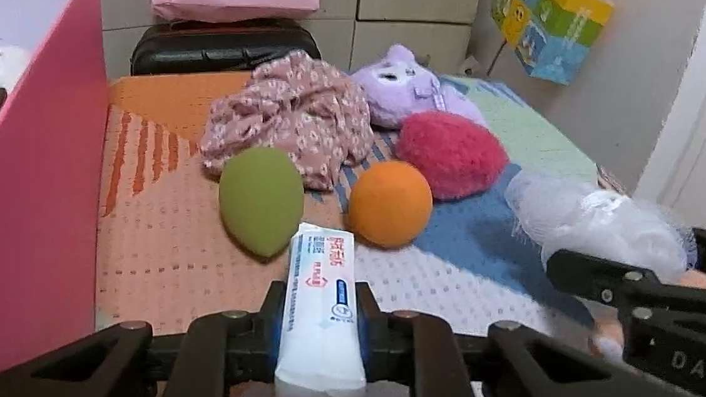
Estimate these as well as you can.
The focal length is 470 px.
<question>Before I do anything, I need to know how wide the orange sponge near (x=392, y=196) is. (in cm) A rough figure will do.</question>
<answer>4 cm</answer>
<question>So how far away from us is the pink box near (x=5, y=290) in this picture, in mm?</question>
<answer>80 mm</answer>
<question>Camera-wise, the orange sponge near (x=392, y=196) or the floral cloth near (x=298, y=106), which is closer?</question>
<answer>the orange sponge</answer>
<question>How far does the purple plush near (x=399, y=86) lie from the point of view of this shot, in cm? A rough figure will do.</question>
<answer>31 cm</answer>
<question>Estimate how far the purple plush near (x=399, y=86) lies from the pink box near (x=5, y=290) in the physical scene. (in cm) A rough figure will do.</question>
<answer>27 cm</answer>
